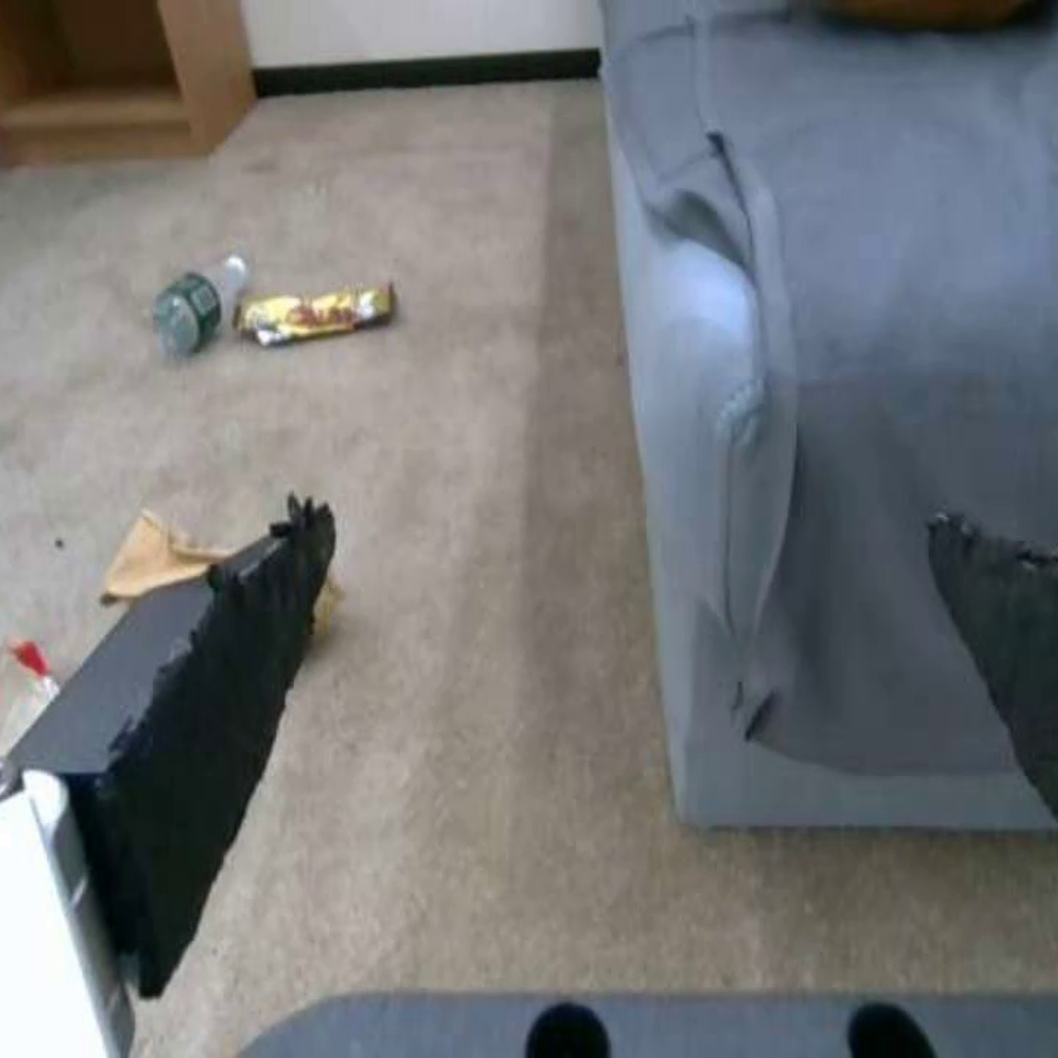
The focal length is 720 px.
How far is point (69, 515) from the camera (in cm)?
73.0
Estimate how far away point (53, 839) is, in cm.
6.3
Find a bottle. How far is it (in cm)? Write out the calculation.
Position in the image: (196, 303)
Opposite edges: (158, 339), (245, 266)
Apparent span = √((245 − 158)² + (339 − 266)²) = 114 px
Actual span ≈ 15.7 cm
Distance from the camera = focal length × actual span / apparent span = 720 × 15.7 / 114 = 99.2 cm
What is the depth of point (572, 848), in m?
0.494
